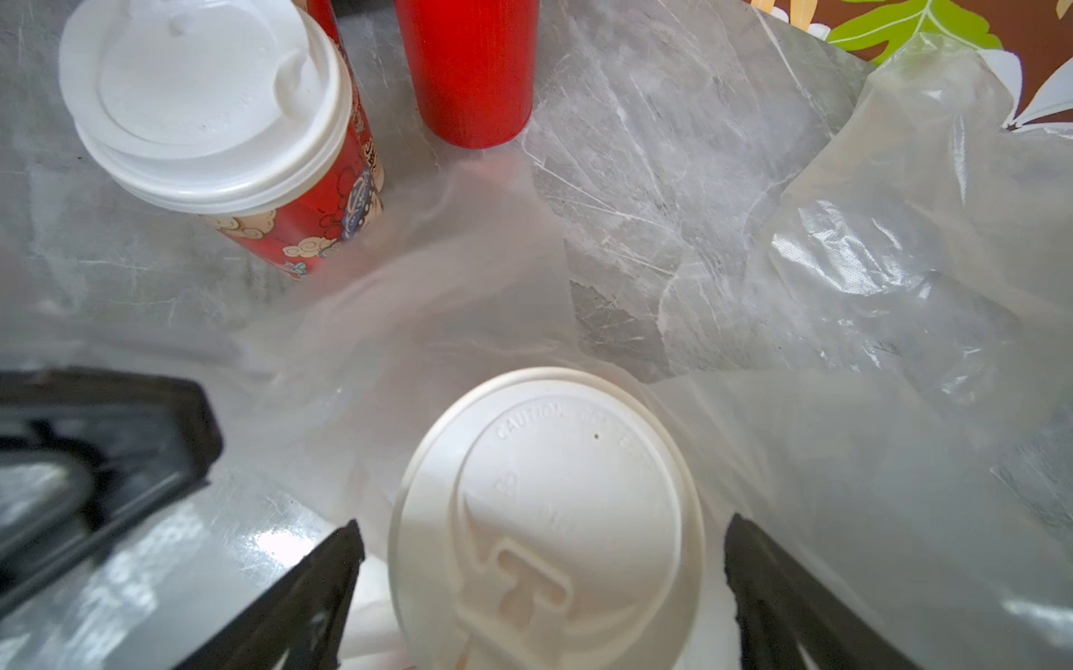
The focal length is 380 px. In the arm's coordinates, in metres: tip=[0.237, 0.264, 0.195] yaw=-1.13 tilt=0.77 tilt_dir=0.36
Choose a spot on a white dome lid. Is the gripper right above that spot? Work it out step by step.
White dome lid: at (207, 89)
Where the gripper would land: (515, 493)
Gap right in the picture ≈ -0.110 m
Gap up in the picture ≈ 0.127 m
Picture right, in the arm's axes = (cos(yaw), sin(yaw)) = (cos(-1.13), sin(-1.13)) = (0.427, -0.904)
Picture up, in the arm's axes = (-sin(yaw), cos(yaw)) = (0.904, 0.427)
Move = gap right * picture right + gap up * picture up = -0.110 * (0.427, -0.904) + 0.127 * (0.904, 0.427) = (0.068, 0.154) m
Target = tip + move = (0.237, 0.264) + (0.068, 0.154) = (0.305, 0.418) m
Length of the move = sqrt(0.068^2 + 0.154^2) = 0.168 m
Lined up (within 0.02 m)? 0.168 >= 0.02, so no
